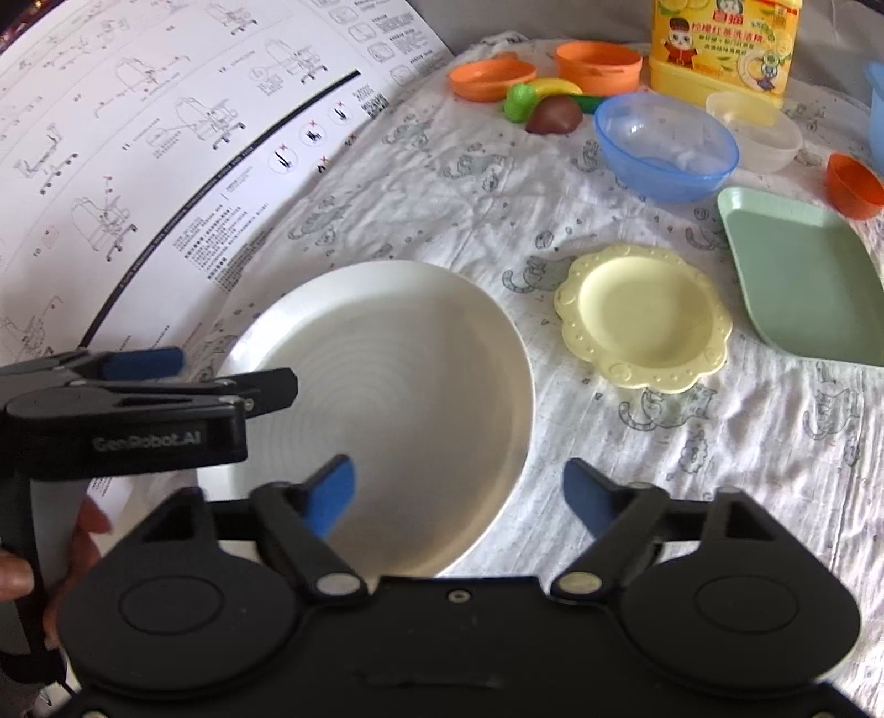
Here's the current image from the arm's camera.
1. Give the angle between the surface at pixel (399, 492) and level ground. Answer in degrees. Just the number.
19
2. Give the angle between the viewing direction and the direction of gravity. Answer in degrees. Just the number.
33
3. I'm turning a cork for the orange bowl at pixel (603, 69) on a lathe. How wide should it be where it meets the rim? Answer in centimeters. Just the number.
8.8
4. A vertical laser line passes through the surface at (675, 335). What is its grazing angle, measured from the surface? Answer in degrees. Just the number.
84
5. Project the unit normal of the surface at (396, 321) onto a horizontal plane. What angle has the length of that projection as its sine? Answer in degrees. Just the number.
13
